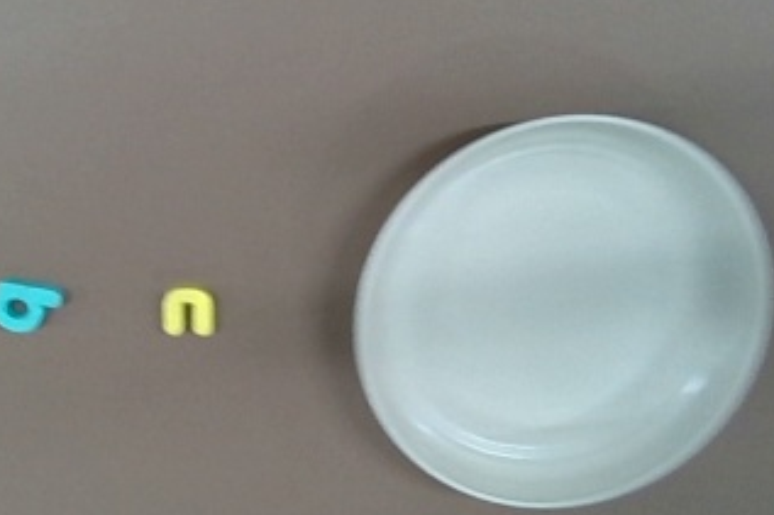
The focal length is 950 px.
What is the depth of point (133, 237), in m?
0.457
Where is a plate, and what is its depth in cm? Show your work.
Pixel: (562, 308)
Endpoints: (355, 311), (772, 311)
Apparent size = 772 − 355 = 417 px
Real size ≈ 20.0 cm
Distance = focal length × real size / apparent size = 950 × 20.0 / 417 = 45.6 cm
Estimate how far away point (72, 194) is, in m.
0.450
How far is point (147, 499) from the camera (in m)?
0.496
